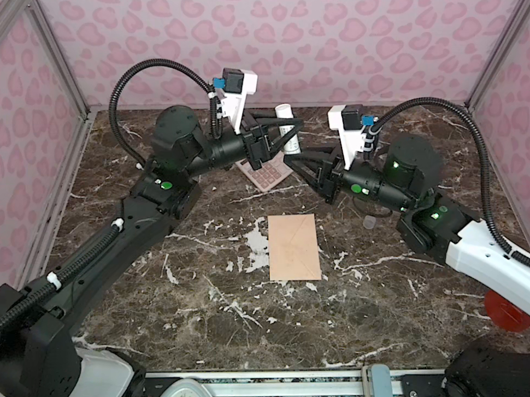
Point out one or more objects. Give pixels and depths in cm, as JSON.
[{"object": "peach envelope", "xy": [294, 249], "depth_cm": 93.5}]
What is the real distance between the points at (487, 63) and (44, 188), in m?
1.26
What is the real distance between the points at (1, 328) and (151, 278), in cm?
49.6
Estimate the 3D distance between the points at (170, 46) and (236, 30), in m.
0.19
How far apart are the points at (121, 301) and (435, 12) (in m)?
1.01
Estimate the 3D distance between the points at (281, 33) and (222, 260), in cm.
59.6
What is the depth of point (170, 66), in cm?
56.7
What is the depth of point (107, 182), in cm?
106.5
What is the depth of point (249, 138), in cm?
58.8
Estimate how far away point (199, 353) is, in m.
0.80
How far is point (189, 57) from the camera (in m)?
1.14
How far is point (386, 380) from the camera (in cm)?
71.7
